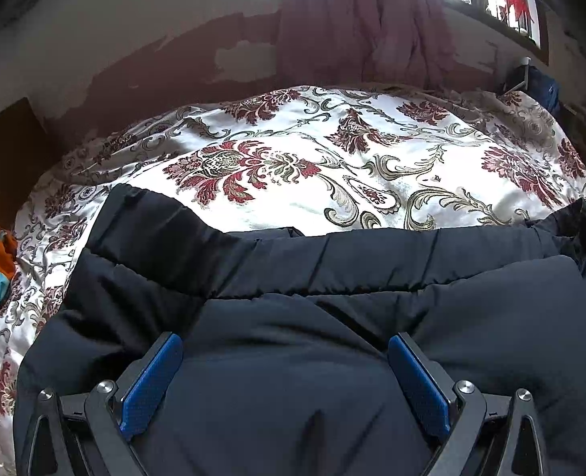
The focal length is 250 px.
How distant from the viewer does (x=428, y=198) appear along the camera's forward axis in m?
0.26

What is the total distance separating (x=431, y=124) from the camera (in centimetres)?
49.7

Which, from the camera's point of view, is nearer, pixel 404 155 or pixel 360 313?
pixel 360 313

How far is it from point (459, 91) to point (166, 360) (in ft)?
3.98

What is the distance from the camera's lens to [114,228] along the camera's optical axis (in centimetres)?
10.9

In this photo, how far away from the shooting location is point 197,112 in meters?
0.58

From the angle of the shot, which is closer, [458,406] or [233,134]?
[458,406]

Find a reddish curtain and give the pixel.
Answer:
[369,30]

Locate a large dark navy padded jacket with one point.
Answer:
[329, 266]

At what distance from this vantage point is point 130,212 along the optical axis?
0.12 meters

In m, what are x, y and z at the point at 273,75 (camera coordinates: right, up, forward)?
(-0.063, 0.586, 0.745)

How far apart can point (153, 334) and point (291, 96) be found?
1.978 ft

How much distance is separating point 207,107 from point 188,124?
0.11m

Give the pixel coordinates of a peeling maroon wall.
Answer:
[149, 66]

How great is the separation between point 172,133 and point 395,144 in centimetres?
52.2

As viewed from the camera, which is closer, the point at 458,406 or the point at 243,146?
the point at 458,406

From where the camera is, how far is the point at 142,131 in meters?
0.57

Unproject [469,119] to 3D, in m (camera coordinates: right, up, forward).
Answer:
(0.531, 0.373, 0.540)

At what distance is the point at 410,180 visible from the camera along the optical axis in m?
0.29

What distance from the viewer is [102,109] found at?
0.70 meters
